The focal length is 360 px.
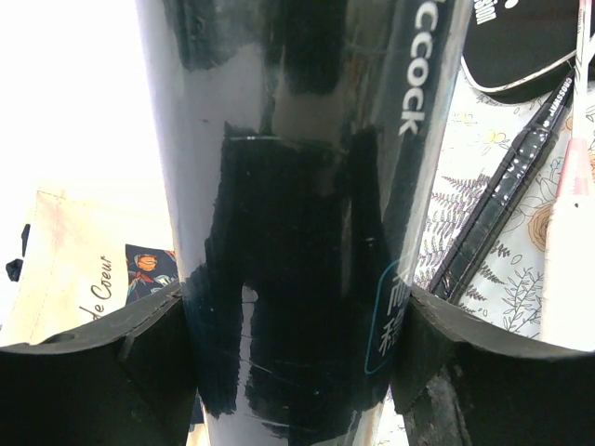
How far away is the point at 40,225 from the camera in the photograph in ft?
1.215

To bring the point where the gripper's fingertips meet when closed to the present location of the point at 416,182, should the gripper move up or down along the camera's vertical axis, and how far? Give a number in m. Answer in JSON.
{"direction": "up", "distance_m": 0.028}

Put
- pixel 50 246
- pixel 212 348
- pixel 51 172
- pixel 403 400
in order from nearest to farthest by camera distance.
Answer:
pixel 212 348 → pixel 403 400 → pixel 50 246 → pixel 51 172

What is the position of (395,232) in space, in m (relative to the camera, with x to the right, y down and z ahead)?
(0.021, 0.001, 0.077)

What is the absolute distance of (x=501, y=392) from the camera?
0.059m

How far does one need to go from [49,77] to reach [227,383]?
0.625 meters

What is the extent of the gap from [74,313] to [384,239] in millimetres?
395

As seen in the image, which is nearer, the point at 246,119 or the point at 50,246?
the point at 246,119

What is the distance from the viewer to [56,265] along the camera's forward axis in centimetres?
36.3

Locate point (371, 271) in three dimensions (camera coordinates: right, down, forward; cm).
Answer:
(1.6, 1.0, 7.8)

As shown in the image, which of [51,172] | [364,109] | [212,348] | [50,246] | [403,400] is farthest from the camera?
[51,172]

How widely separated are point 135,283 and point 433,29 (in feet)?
1.423

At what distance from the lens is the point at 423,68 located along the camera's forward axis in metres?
0.063

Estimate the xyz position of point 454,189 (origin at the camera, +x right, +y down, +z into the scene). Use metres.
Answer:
(0.137, -0.033, 0.320)

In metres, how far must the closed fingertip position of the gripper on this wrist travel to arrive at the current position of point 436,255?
0.206

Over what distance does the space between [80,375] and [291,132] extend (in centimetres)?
5.5

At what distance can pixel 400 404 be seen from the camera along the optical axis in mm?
119

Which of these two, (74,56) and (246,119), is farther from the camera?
(74,56)

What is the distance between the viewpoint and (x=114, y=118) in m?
0.601

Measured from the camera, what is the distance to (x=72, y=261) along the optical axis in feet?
1.239

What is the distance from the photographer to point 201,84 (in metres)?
0.063

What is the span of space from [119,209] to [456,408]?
1.533 feet

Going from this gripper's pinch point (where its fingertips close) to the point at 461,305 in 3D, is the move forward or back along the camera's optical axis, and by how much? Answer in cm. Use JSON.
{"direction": "forward", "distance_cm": 13.9}

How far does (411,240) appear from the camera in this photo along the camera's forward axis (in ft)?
0.273

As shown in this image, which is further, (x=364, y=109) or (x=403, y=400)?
(x=403, y=400)

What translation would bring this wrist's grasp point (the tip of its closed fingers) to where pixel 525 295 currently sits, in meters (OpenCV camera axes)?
(0.164, 0.031, 0.108)

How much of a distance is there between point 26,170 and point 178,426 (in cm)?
61.1
